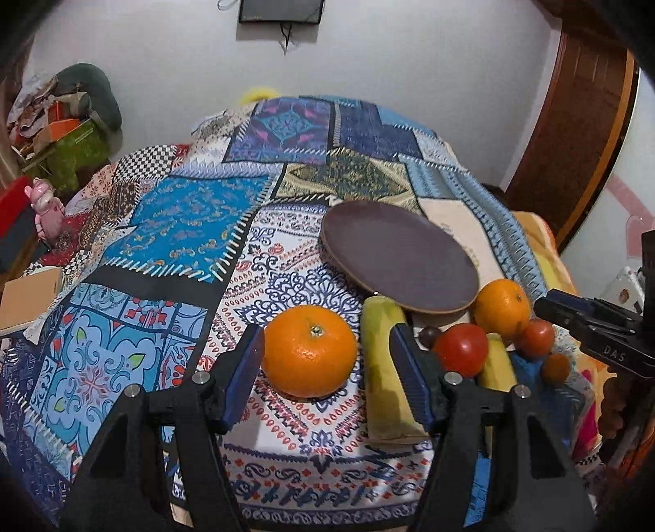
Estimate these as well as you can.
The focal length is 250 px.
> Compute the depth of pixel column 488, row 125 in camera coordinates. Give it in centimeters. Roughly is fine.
143 centimeters
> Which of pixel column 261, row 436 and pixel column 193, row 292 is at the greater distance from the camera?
pixel column 193, row 292
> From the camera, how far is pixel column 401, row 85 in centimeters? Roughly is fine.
118 centimeters
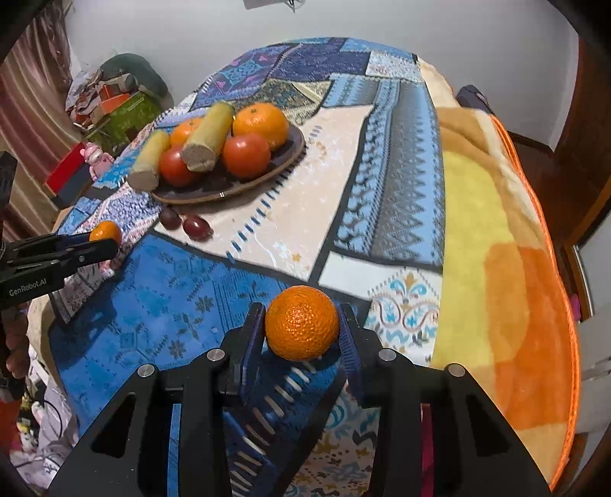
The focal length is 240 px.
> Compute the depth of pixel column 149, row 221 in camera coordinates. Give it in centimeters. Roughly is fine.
21 centimeters
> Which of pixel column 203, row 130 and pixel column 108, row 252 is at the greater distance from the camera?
pixel column 203, row 130
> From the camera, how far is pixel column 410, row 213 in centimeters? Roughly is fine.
17 centimeters
